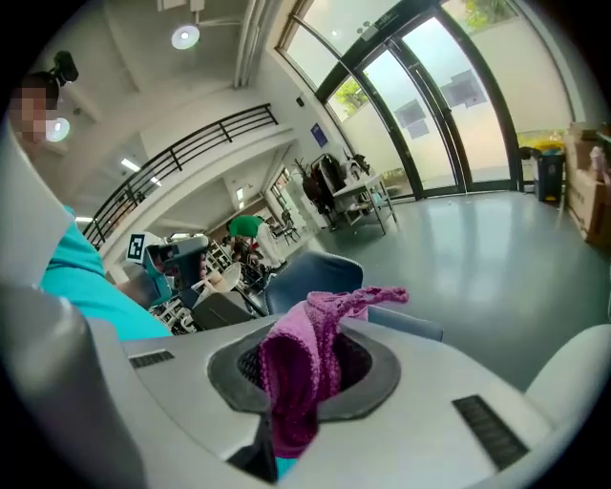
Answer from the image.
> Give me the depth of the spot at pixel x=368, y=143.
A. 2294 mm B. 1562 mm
A.
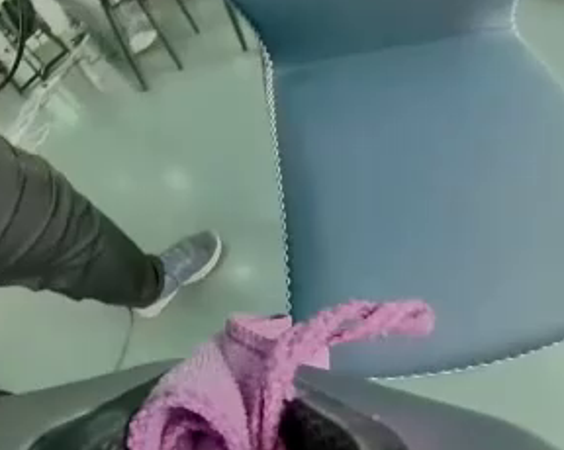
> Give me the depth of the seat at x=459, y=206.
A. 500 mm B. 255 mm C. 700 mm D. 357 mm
B.
